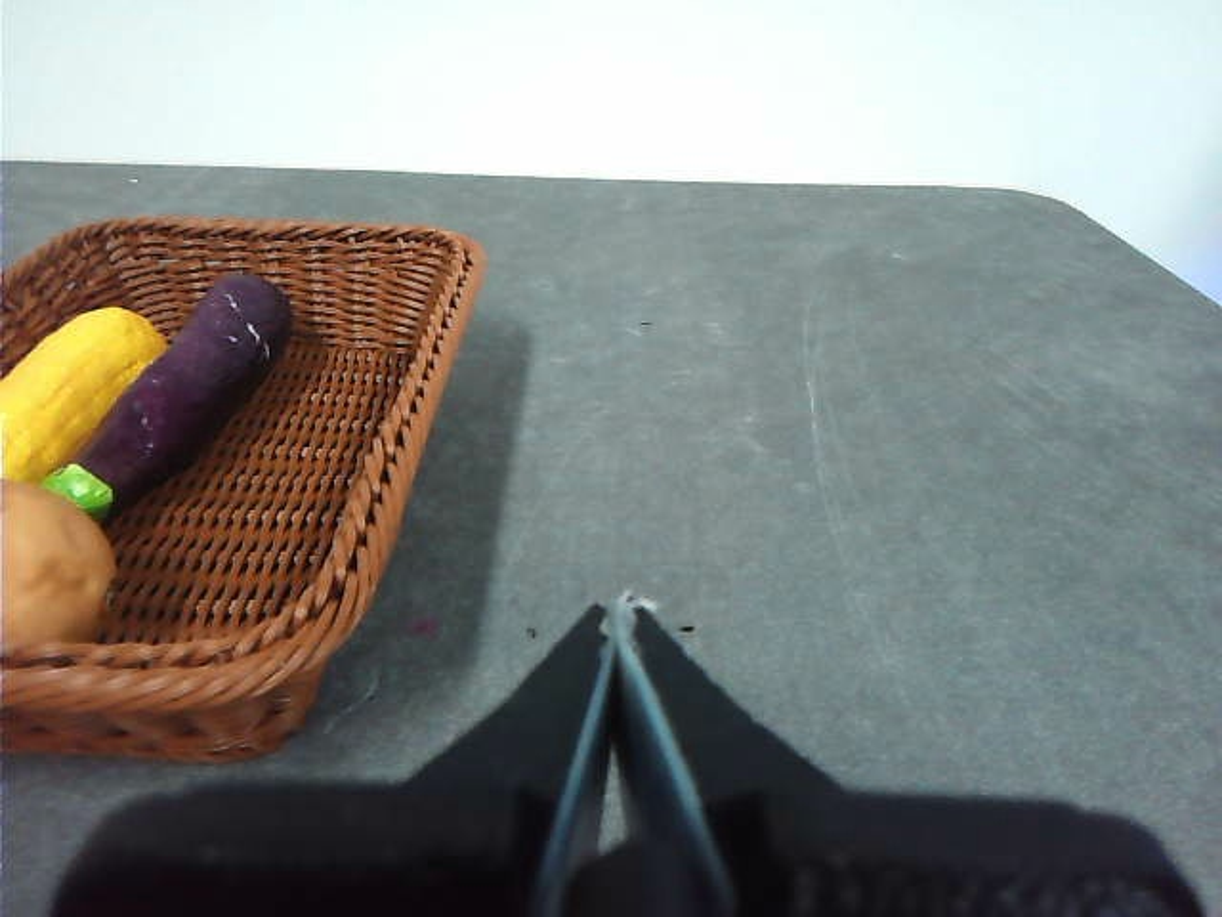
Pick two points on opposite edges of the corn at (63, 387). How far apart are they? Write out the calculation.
True size ≈ 3.8 cm
Edge pixels: (26, 355), (101, 421)
Size in pixels = √((101 − 26)² + (421 − 355)²) = 100 px
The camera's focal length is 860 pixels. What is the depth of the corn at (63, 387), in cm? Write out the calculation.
Distance = focal length × true size / size in pixels = 860 × 3.8 / 100 = 32.7 cm
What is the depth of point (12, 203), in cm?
59.1
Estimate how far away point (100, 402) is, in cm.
31.1
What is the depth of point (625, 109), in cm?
67.6
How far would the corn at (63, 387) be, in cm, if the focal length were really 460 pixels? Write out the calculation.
Distance = focal length × true size / size in pixels = 460 × 3.8 / 100 = 17.5 cm
